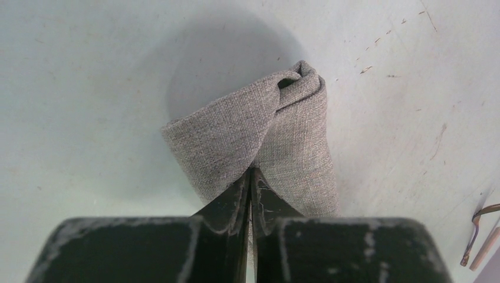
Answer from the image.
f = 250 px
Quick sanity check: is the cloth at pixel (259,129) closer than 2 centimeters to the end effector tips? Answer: nope
